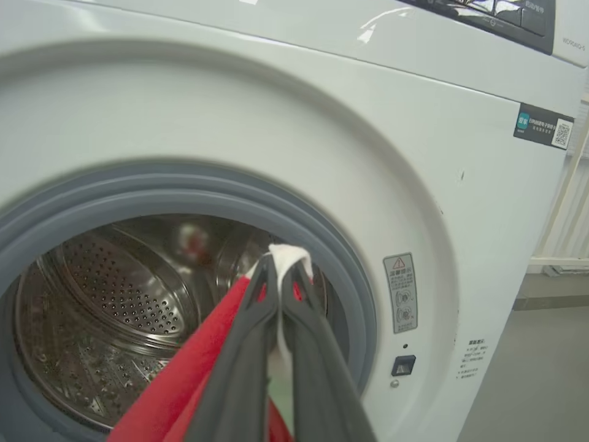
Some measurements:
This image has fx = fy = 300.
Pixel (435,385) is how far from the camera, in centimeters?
30.2 cm
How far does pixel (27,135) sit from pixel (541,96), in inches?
14.5 in
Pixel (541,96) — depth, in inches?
10.0 in
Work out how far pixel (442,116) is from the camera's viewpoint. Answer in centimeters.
22.9 cm
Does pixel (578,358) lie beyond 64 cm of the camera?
yep
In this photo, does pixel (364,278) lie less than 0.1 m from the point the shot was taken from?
nope
